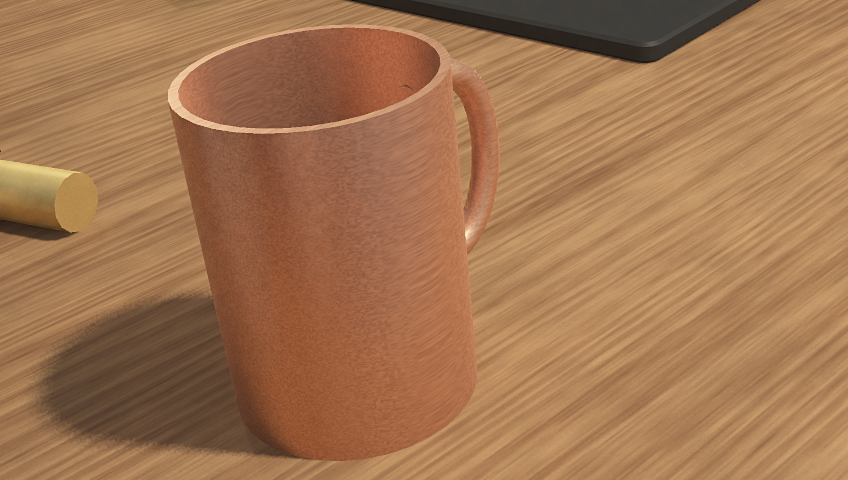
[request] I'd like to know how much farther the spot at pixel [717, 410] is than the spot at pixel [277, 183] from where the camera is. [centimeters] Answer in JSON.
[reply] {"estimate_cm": 5.2}
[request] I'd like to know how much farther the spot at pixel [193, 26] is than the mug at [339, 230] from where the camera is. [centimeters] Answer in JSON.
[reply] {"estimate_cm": 42.5}
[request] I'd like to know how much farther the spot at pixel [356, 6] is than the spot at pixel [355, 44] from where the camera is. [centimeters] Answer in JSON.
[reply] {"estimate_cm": 37.6}
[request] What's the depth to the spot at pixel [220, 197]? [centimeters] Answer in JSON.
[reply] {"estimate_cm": 30.2}
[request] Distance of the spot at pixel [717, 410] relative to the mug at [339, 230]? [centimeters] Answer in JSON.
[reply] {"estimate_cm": 13.6}
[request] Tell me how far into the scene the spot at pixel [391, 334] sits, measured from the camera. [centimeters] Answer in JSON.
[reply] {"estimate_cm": 31.9}
